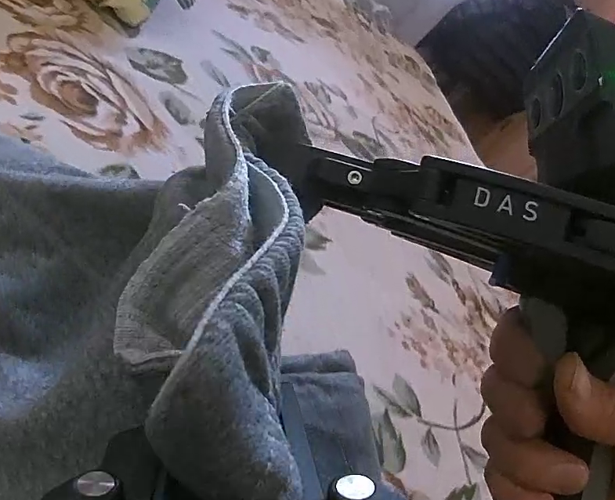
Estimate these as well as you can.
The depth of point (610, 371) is 14.9 centimeters.
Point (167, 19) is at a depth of 56.8 centimeters.
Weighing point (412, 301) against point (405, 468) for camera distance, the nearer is point (405, 468).
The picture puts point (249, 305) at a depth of 9.3 centimeters.
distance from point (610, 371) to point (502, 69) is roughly 240.8 centimeters
